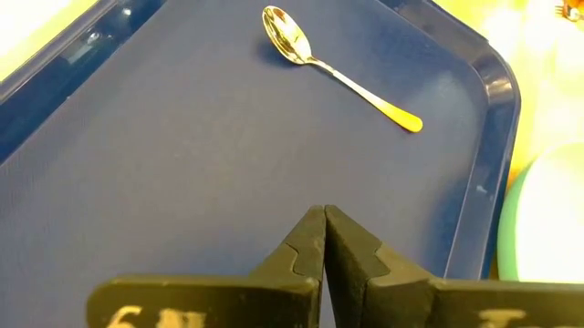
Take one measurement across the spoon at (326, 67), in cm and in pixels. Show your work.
Actual size: about 15.0 cm
Opposite edges: (263, 17), (401, 126)
Size in pixels = sqrt((401 - 263)^2 + (126 - 17)^2) = 176 px
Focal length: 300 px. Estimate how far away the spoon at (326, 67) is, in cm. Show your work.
Distance from the camera = focal length * actual size / size in pixels = 300 * 15.0 / 176 = 25.6 cm
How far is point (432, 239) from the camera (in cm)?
24.2
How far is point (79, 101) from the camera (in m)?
0.20
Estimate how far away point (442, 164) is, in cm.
26.8
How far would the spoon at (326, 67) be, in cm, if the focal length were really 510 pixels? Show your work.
Distance from the camera = focal length * actual size / size in pixels = 510 * 15.0 / 176 = 43.5 cm
